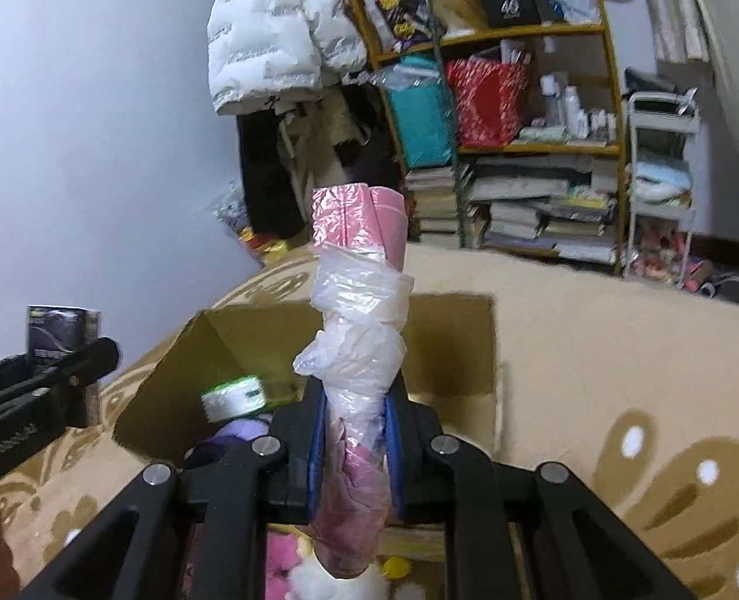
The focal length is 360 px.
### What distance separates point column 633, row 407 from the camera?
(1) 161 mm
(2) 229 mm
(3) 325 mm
(2)

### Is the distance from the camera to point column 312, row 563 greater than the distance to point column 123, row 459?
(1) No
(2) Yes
(1)

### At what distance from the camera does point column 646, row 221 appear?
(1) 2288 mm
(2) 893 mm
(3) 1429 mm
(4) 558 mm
(2)

